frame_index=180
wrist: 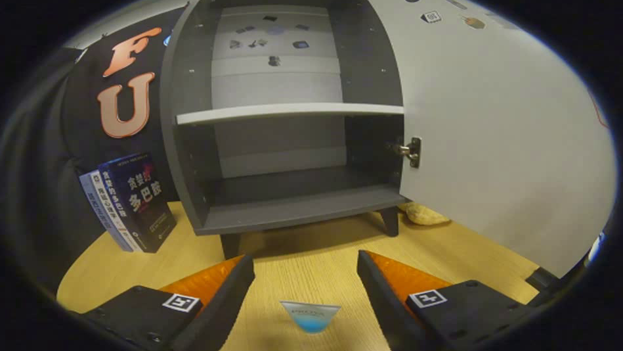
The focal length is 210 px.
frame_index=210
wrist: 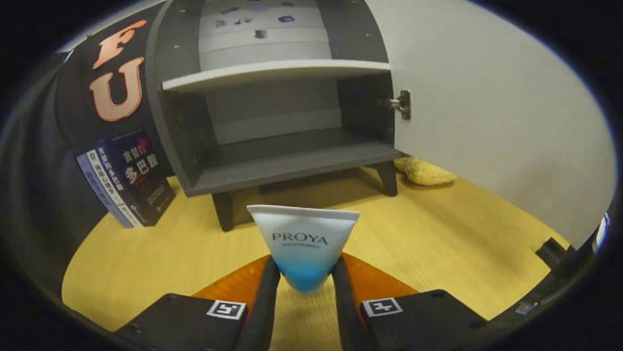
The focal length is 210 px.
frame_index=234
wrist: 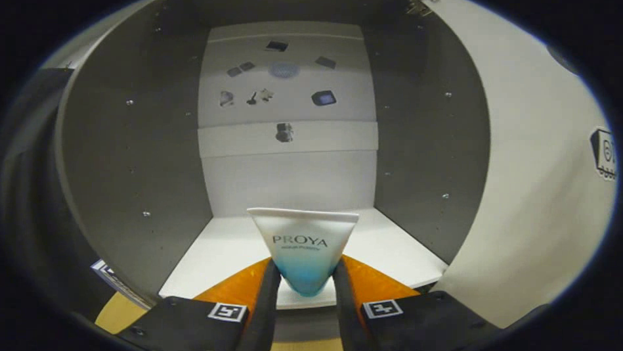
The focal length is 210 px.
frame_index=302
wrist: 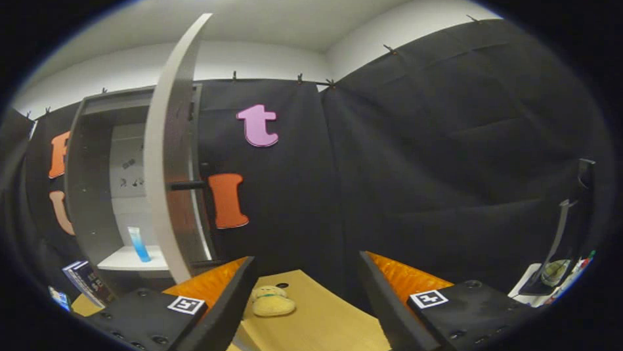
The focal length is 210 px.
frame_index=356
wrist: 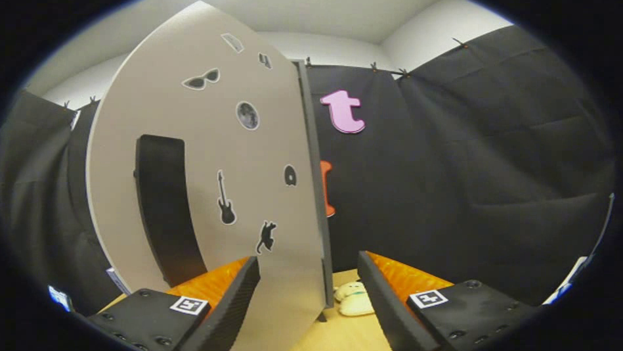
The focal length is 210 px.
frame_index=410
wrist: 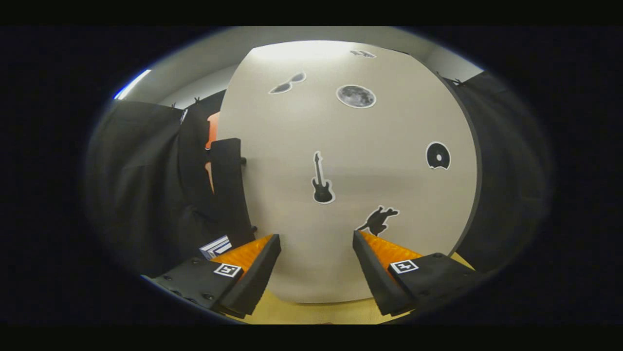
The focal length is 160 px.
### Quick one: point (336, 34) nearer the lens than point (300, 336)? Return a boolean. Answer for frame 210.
False

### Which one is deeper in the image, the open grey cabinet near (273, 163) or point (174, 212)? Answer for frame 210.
Point (174, 212).

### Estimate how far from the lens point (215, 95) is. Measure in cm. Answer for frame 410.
80.0 cm.

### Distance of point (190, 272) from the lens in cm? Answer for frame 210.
26.3 cm.

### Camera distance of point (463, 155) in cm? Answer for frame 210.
23.1 cm.

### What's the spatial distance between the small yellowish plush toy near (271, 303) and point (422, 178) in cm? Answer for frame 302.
74.2 cm.

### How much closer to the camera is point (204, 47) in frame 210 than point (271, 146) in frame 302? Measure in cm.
50.3 cm.

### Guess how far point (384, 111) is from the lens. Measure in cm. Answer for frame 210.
40.5 cm.

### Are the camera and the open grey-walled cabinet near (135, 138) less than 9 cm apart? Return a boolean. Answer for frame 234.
False

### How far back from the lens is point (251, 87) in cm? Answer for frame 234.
40.6 cm.

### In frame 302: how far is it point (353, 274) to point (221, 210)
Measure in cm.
74.3 cm.

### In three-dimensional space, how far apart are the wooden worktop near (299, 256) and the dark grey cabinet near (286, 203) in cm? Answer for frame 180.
12.2 cm.

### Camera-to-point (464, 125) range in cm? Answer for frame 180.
23.7 cm.

